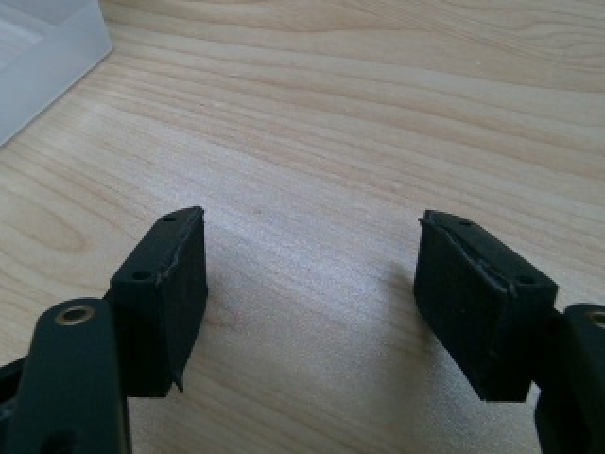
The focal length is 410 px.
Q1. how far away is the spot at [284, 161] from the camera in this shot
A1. 12.9 centimeters.

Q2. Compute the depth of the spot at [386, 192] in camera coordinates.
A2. 12.6 centimeters.

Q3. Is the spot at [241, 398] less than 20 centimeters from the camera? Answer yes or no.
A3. Yes.

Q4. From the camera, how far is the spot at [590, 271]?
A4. 11.7 centimeters.

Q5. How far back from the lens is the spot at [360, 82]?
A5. 14.8 centimeters.

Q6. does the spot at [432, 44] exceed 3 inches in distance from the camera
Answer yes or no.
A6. Yes.

